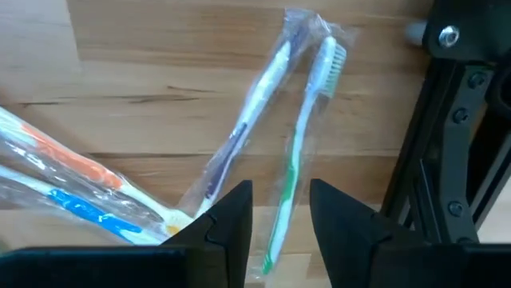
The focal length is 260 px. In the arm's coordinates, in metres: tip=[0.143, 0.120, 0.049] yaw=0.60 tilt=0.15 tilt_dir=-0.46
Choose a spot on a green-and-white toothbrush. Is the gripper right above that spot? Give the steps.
Green-and-white toothbrush: pixel (296, 152)
Where the gripper would land: (270, 124)
Error right in the picture: about 0.018 m
Error up in the picture: about -0.020 m
Picture right, in the arm's axes = (cos(yaw), sin(yaw)) = (cos(0.60), sin(0.60)) = (0.825, 0.565)
Picture up, in the arm's axes = (-sin(yaw), cos(yaw)) = (-0.565, 0.825)
Move = error right * picture right + error up * picture up = 0.018 * (0.825, 0.565) + (-0.020) * (-0.565, 0.825) = (0.026, -0.006) m
Goal = tip + move = (0.143, 0.120) + (0.026, -0.006) = (0.169, 0.114) m
Length of the move = sqrt(0.026^2 + (-0.006)^2) = 0.027 m
Lined up (within 0.02 m)? 0.027 >= 0.02, so no
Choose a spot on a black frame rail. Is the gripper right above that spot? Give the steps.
Black frame rail: pixel (447, 161)
Where the gripper would land: (270, 124)
Error right in the picture: about 0.107 m
Error up in the picture: about -0.015 m
Picture right, in the arm's axes = (cos(yaw), sin(yaw)) = (cos(0.60), sin(0.60)) = (0.825, 0.565)
Picture up, in the arm's axes = (-sin(yaw), cos(yaw)) = (-0.565, 0.825)
Move = error right * picture right + error up * picture up = 0.107 * (0.825, 0.565) + (-0.015) * (-0.565, 0.825) = (0.097, 0.048) m
Goal = tip + move = (0.143, 0.120) + (0.097, 0.048) = (0.240, 0.168) m
Length of the move = sqrt(0.097^2 + 0.048^2) = 0.108 m
Lined up (within 0.02 m)? 0.108 >= 0.02, so no
